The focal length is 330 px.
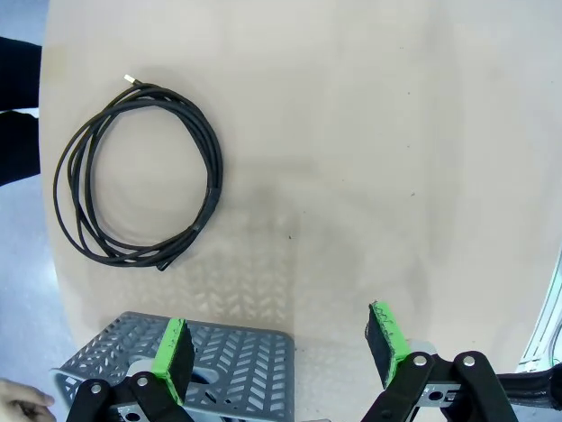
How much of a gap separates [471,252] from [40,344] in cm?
231.8

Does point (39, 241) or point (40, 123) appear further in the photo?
point (39, 241)

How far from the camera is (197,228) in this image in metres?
0.274

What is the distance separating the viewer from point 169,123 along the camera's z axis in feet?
0.901

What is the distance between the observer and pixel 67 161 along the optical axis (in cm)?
28.9

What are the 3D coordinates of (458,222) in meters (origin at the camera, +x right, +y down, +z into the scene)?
(0.168, 0.010, 0.277)

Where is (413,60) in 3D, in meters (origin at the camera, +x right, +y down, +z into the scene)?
(0.114, -0.130, 0.245)

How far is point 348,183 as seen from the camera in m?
0.276

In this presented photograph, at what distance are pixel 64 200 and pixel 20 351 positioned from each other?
91.91 inches

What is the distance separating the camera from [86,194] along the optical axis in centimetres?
28.6

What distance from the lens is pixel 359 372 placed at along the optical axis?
32.6 cm

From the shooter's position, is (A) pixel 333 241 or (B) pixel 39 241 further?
(B) pixel 39 241

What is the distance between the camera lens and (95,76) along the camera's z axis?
26.7 centimetres

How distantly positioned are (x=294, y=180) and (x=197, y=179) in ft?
0.285

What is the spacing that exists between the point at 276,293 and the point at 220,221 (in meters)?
0.087

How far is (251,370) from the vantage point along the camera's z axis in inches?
9.88

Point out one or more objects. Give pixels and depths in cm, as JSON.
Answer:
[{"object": "coil", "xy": [137, 170], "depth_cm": 28.8}]
